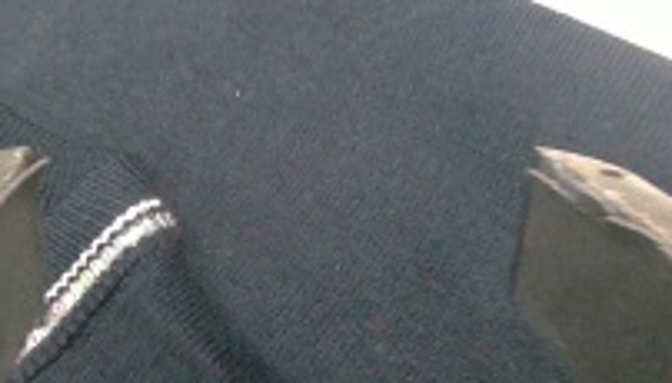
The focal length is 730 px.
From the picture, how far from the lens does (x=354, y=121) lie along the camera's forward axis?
176 mm

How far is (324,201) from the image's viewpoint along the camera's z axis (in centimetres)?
16.4

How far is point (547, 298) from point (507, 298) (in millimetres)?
55

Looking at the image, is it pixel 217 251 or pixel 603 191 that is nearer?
pixel 603 191

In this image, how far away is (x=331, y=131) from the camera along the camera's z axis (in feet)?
0.572

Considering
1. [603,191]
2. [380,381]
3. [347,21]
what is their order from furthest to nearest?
[347,21] → [380,381] → [603,191]

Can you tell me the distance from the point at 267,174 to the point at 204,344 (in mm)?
43

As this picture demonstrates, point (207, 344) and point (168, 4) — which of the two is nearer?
point (207, 344)

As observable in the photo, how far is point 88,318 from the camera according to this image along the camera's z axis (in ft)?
0.473

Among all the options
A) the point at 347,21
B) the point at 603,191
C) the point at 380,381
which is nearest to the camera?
the point at 603,191

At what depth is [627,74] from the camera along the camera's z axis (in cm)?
17.9

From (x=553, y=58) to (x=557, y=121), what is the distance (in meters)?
0.018

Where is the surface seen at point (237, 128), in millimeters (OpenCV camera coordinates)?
(-24, -15, 174)

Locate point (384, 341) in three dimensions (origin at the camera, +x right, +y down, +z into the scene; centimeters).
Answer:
(0.9, 3.0, 14.7)

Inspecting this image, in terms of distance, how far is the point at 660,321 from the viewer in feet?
0.264

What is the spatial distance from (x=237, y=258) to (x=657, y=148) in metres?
0.094

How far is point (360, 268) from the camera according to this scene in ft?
0.512

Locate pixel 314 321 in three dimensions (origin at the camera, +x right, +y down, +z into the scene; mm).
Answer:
(-5, 26, 149)

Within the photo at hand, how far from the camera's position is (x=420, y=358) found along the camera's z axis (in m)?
0.146

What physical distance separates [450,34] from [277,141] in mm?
53

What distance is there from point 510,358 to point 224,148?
0.252ft

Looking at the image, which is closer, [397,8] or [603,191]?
[603,191]

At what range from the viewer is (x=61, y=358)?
5.48 inches
